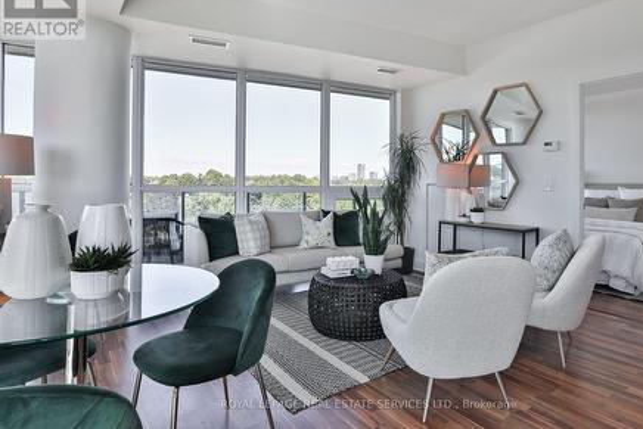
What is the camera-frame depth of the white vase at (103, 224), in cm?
162.0
